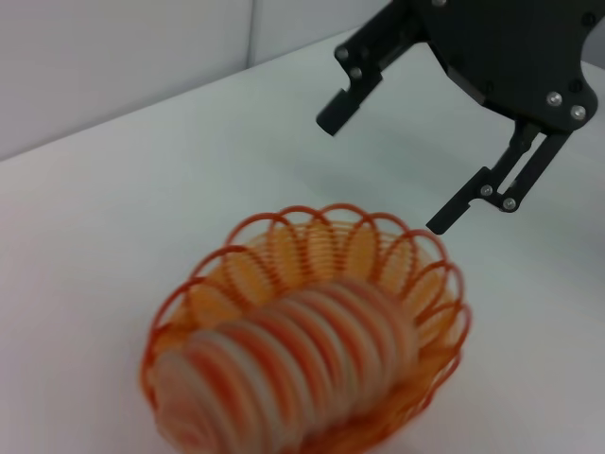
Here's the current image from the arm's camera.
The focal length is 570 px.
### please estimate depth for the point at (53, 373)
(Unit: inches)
11.6

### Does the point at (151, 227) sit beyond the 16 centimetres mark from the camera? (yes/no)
Yes.

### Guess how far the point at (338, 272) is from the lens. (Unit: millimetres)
336

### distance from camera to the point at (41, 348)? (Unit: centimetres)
30.3

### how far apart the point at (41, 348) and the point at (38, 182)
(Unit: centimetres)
14.6

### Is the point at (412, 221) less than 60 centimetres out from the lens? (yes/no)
Yes.

